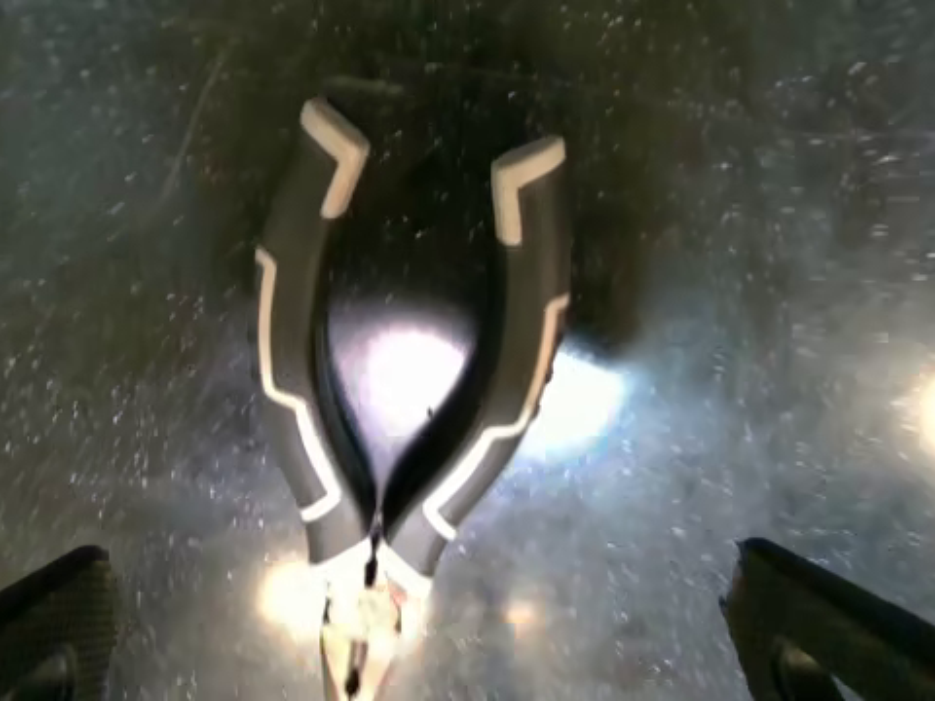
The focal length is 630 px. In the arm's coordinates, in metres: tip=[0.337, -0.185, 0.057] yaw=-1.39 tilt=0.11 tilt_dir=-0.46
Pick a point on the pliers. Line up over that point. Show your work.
Pliers: pixel (374, 542)
Going straight down, the gripper lands at: (408, 438)
Error right in the image ≈ -0.008 m
Error up in the image ≈ -0.022 m
Image right, in the arm's axes = (cos(yaw), sin(yaw)) = (cos(-1.39), sin(-1.39)) = (0.180, -0.984)
Image up, in the arm's axes = (-sin(yaw), cos(yaw)) = (0.984, 0.180)
Move = error right · image right + error up · image up = -0.008 · (0.180, -0.984) + (-0.022) · (0.984, 0.180) = (-0.023, 0.004) m
New position = tip + move = (0.337, -0.185) + (-0.023, 0.004) = (0.314, -0.181) m
Length of the move = √((-0.023)² + 0.004²) = 0.023 m
Lined up to begin with (within 0.02 m)? 0.023 ≥ 0.02, so no
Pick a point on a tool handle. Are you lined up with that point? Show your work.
Tool handle: pixel (526, 174)
Going straight down, the gripper lands at: (408, 438)
Error right in the image ≈ 0.020 m
Error up in the image ≈ 0.057 m
Image right, in the arm's axes = (cos(yaw), sin(yaw)) = (cos(-1.39), sin(-1.39)) = (0.180, -0.984)
Image up, in the arm's axes = (-sin(yaw), cos(yaw)) = (0.984, 0.180)
Move = error right · image right + error up · image up = 0.020 · (0.180, -0.984) + 0.057 · (0.984, 0.180) = (0.060, -0.009) m
New position = tip + move = (0.337, -0.185) + (0.060, -0.009) = (0.397, -0.194) m
Length of the move = √(0.060² + (-0.009)²) = 0.061 m
Lined up (within 0.02 m)? 0.061 ≥ 0.02, so no
